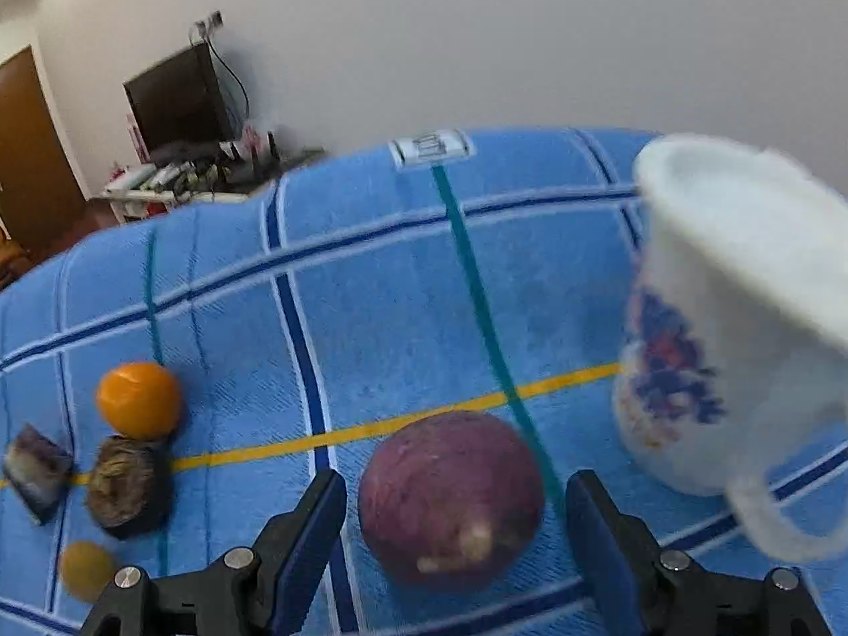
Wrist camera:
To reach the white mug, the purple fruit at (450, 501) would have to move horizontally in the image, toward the right.
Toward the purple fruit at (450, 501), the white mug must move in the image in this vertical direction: down.
